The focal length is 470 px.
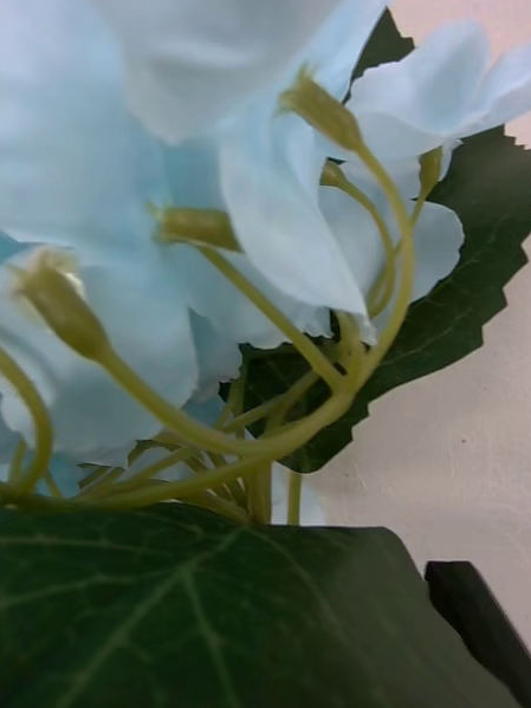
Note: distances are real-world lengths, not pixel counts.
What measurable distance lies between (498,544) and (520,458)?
0.084 ft

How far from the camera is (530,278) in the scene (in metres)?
0.121

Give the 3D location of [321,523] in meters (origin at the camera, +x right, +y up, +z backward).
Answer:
(0.016, -0.049, -0.137)

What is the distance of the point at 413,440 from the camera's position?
13.0cm

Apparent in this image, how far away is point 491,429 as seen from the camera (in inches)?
5.02

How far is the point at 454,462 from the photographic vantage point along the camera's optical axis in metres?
0.130

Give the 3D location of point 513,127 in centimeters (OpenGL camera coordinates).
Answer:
(6.3, 5.8, -11.8)

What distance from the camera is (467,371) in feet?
0.414

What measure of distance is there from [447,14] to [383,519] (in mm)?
135

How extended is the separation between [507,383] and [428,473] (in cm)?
3.3

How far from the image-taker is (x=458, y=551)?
133mm

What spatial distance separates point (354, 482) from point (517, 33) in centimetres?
12.4

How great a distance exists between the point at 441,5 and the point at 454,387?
98 mm

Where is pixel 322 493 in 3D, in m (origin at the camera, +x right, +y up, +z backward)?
(0.016, -0.040, -0.135)

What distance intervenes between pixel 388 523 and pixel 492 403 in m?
0.045

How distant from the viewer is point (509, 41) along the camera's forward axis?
0.376 feet

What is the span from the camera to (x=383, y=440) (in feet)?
0.431

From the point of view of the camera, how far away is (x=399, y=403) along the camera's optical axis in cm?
13.0
